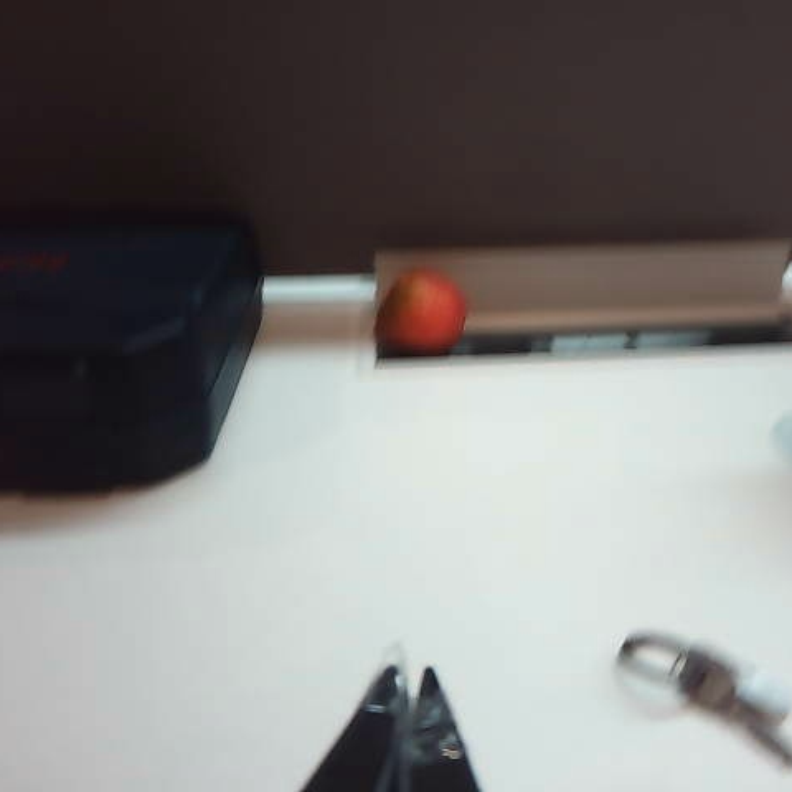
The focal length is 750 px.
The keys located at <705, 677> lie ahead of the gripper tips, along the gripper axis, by 15.5 cm.
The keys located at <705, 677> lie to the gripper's right.
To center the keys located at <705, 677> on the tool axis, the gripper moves 10.2 cm to the right and 17.6 cm down.
